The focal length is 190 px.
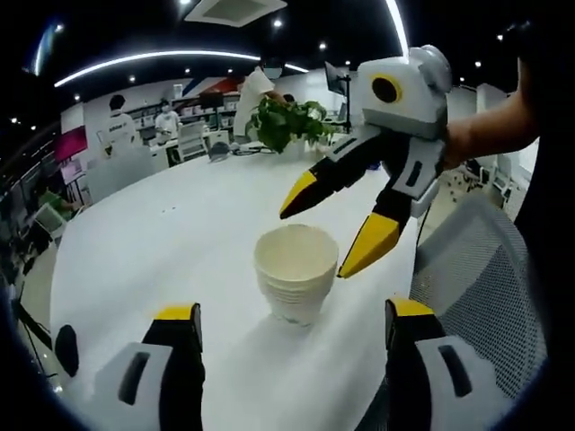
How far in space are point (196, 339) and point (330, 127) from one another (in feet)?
2.889

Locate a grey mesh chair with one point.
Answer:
[490, 269]

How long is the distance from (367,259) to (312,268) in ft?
0.170

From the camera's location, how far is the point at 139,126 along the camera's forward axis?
297.6 cm

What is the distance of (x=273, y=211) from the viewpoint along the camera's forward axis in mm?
457

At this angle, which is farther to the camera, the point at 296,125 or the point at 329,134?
the point at 329,134

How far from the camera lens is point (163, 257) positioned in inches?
12.23

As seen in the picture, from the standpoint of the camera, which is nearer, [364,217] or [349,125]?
[364,217]

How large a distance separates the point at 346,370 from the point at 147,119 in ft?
17.018

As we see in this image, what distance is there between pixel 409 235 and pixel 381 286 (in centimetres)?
16.9

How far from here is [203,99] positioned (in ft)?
9.956

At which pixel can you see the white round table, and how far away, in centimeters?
[153,242], 34.8 centimeters

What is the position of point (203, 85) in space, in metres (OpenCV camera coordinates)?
(-2.635, -3.857, 4.243)

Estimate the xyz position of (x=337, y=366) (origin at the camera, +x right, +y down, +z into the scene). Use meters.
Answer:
(0.051, 0.170, 0.159)

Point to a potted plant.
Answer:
(287, 121)

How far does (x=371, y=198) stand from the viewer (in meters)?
0.509

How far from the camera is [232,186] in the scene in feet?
2.008

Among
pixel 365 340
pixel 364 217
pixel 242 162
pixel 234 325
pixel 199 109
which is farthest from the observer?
pixel 199 109

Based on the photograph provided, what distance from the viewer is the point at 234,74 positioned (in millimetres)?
4713

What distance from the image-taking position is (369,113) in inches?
5.87
